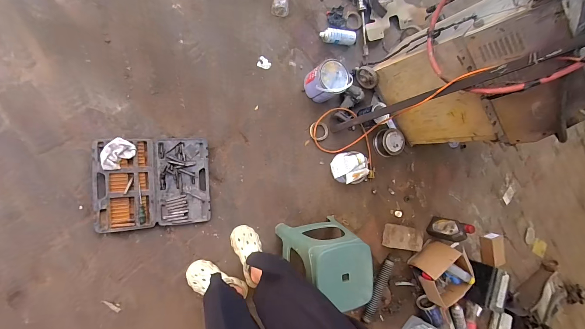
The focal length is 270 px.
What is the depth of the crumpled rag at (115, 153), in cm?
98.5
